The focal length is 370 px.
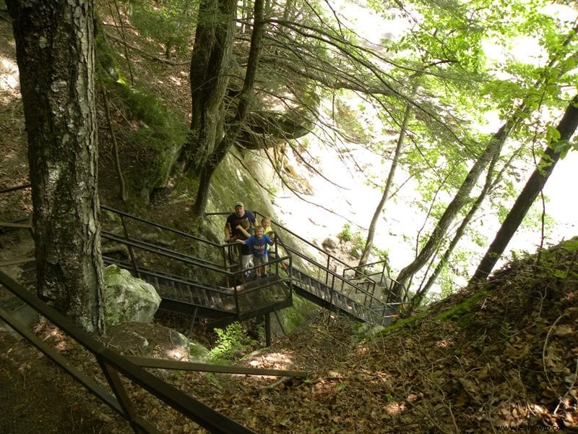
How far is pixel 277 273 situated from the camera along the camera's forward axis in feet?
29.8

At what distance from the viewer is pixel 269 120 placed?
11.3 m

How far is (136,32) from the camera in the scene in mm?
13125

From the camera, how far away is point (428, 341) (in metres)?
4.43

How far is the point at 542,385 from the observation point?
115 inches

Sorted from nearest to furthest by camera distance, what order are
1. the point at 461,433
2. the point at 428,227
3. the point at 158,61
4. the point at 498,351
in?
1. the point at 461,433
2. the point at 498,351
3. the point at 158,61
4. the point at 428,227

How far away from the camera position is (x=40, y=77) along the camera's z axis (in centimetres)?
304

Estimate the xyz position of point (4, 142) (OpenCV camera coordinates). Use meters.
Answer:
(-5.73, -1.51, 7.37)

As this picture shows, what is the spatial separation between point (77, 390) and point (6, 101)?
23.9ft

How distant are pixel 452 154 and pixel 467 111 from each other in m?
5.17

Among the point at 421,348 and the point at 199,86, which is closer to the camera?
the point at 421,348

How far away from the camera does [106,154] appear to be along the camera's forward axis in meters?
8.69

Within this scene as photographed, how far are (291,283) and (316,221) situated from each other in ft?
39.8

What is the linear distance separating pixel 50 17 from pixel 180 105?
9.40m

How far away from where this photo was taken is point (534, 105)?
406 centimetres

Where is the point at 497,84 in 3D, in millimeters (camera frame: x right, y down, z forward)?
(2632, -1665, 4617)

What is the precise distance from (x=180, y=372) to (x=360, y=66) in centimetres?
714

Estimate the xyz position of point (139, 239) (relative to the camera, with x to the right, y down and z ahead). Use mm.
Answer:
(-3481, 514, 8531)

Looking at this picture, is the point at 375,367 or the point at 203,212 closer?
the point at 375,367

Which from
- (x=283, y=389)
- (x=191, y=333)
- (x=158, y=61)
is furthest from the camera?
(x=158, y=61)

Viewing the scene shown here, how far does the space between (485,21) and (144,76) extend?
986 centimetres

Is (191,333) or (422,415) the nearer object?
(422,415)

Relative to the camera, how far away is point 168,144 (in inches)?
353
